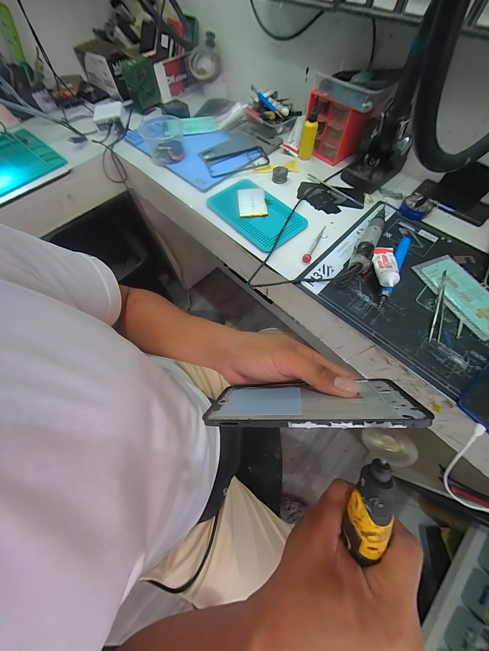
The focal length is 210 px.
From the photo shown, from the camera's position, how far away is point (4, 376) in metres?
0.127

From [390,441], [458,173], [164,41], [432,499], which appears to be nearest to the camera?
[390,441]

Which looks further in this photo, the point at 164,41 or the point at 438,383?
the point at 164,41

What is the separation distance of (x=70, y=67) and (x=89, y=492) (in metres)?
1.122

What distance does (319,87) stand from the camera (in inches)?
18.69

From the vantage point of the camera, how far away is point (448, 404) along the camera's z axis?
327 mm

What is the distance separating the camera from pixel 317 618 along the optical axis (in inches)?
5.46

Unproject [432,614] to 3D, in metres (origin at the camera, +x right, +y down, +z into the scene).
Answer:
(0.511, 0.784, 0.564)

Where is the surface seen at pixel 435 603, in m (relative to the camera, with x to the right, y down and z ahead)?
(0.528, 0.770, 0.575)

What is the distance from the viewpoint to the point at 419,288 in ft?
1.305

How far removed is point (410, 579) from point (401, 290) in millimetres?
399

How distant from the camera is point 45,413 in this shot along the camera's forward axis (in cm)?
13.7

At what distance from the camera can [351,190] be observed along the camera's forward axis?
0.520m

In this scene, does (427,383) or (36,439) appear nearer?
(36,439)

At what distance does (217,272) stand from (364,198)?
0.879m

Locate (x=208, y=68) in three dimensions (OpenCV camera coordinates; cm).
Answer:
(-10.1, -72.8, 58.9)

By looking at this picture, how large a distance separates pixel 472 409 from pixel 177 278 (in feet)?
3.751

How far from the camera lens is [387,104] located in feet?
1.434

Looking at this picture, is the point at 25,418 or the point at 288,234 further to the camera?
the point at 288,234

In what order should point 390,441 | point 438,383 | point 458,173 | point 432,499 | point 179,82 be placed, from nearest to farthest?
point 390,441 < point 438,383 < point 458,173 < point 179,82 < point 432,499

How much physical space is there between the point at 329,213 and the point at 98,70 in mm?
827

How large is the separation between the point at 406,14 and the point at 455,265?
0.426m

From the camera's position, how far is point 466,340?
13.87 inches
